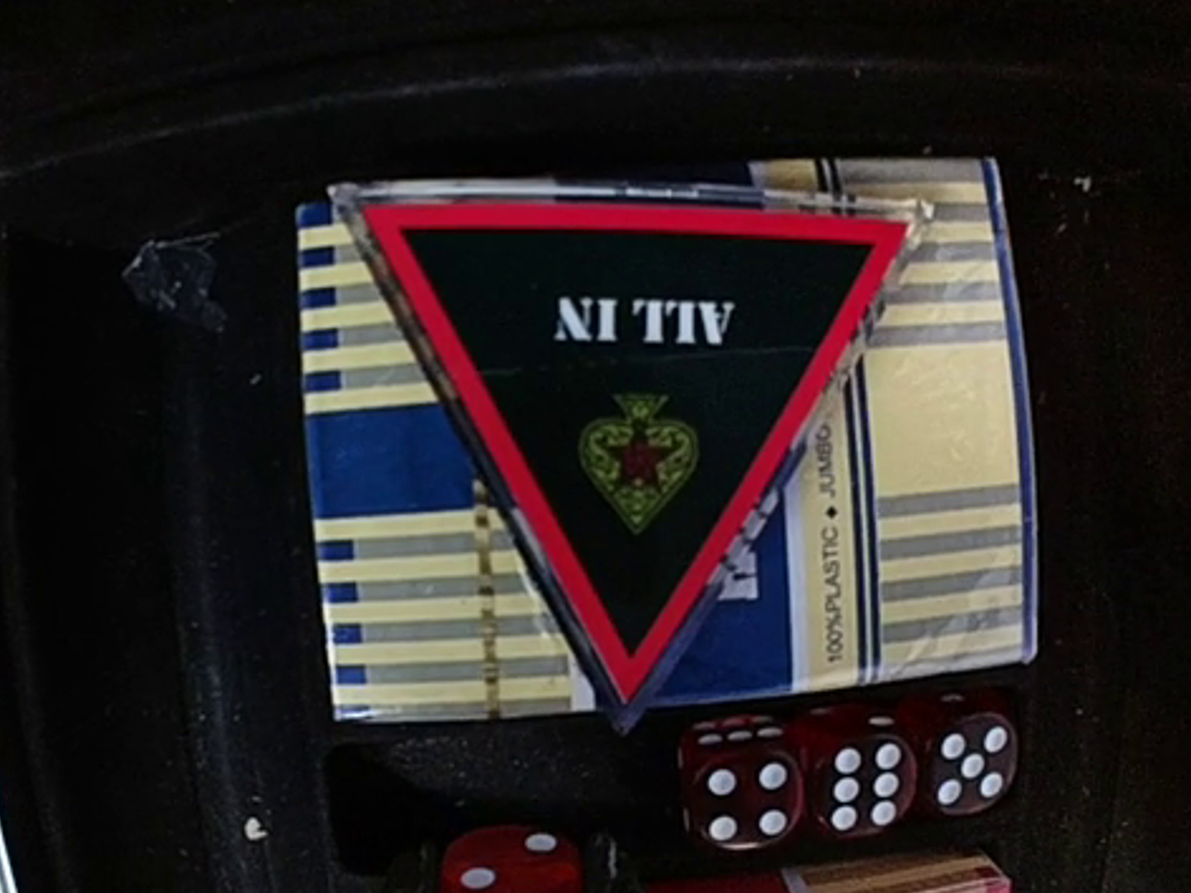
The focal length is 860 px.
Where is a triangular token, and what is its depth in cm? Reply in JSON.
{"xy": [634, 356], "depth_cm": 8.8}
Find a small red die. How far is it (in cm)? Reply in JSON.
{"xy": [859, 755], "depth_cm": 10.3}
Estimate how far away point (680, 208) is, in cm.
8.8
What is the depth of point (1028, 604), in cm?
9.4
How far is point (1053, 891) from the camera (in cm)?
11.4
